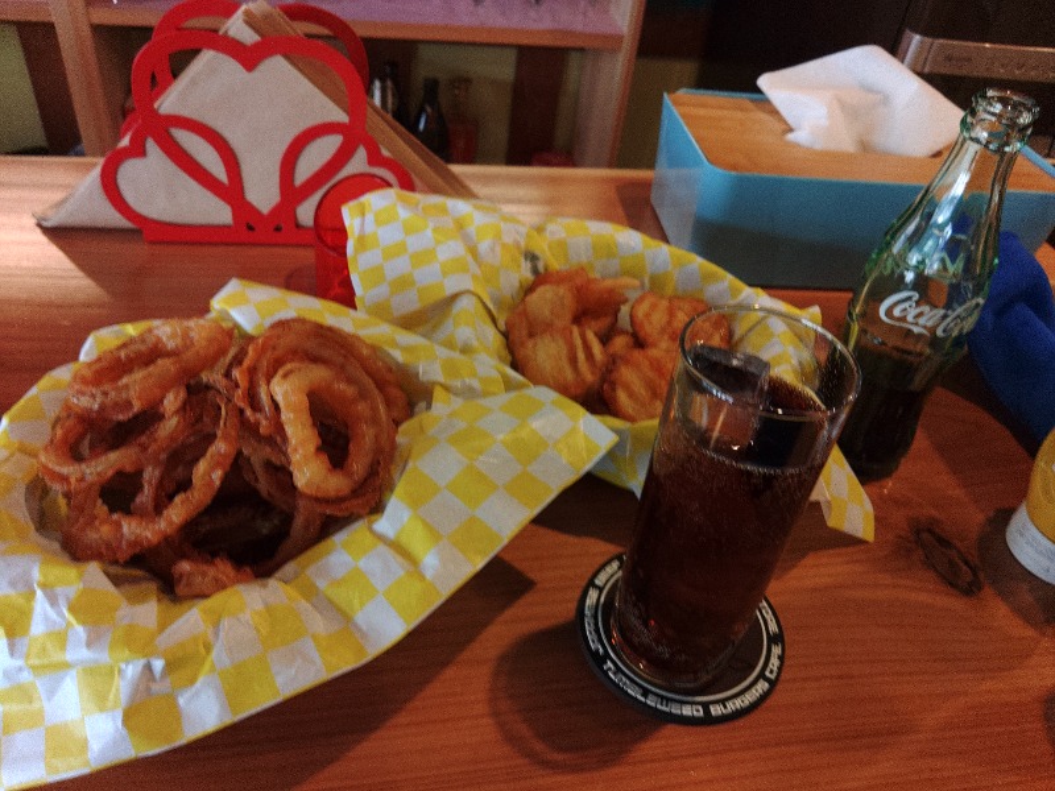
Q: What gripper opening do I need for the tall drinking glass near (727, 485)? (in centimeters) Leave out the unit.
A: 5.5
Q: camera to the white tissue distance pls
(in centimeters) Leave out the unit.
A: 66.9
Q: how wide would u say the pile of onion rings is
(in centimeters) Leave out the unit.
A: 14.2
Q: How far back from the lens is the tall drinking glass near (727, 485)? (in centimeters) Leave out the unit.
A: 35.9
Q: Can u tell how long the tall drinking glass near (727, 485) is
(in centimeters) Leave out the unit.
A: 13.7
